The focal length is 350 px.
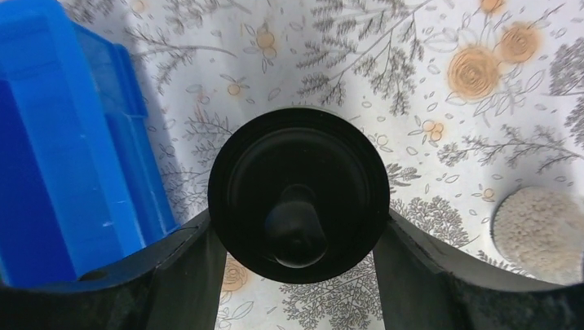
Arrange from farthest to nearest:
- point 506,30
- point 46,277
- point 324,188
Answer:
1. point 506,30
2. point 46,277
3. point 324,188

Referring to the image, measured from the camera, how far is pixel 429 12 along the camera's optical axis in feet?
0.842

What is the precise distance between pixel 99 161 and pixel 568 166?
1.068ft

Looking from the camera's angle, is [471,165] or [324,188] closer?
[324,188]

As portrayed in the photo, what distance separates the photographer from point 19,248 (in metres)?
0.221

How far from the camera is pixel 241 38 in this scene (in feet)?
0.841

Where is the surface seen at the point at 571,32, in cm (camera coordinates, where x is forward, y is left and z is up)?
(25.9, -21.2, 10.1)

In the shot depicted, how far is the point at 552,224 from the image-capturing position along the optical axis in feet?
0.730

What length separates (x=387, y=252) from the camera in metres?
0.117

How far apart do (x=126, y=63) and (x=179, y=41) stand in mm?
40

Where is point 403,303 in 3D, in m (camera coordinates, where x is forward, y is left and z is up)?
(0.100, -0.032, -0.040)

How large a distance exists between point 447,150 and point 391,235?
17.8cm

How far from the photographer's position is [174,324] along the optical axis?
8.6 cm

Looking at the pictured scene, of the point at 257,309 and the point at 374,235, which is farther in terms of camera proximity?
the point at 257,309

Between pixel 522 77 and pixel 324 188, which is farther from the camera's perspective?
pixel 522 77

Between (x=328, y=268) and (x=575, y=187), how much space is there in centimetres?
25.8

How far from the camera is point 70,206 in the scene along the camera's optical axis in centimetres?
26.0

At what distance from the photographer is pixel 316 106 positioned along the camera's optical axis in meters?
0.261

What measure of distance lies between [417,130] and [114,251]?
0.243 metres

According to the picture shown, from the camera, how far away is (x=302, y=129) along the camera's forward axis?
0.117 meters

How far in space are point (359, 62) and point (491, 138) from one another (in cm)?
11.7

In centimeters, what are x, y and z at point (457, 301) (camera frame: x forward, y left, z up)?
(6.4, -3.1, -2.6)

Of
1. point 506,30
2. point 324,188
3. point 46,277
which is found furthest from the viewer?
point 506,30
